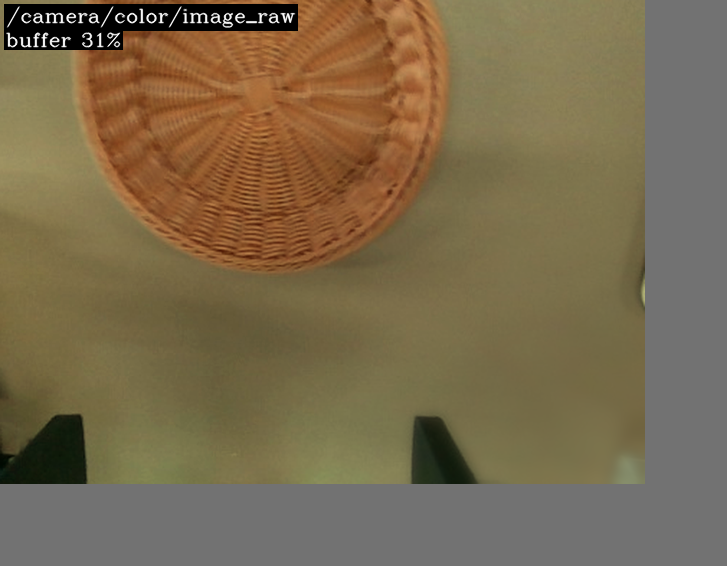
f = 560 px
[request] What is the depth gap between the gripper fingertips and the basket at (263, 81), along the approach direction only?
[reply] That'd be 13.0 inches.
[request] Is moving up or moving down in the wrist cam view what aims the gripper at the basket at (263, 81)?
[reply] It's up.
